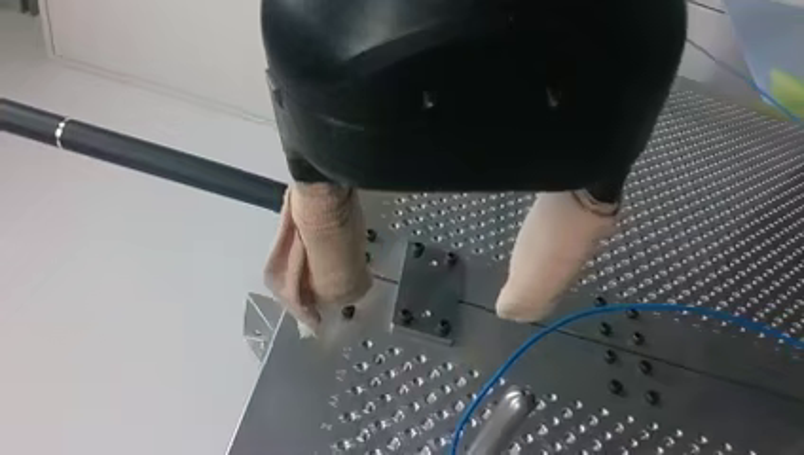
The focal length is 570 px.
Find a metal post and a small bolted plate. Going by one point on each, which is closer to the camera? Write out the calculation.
Metal post: pixel (503, 418), depth: about 21.7 cm
Small bolted plate: pixel (429, 300), depth: about 45.3 cm
Depths: 21.7 < 45.3
Answer: metal post
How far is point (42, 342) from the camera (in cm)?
106.6
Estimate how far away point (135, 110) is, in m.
1.639
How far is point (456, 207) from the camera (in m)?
0.563
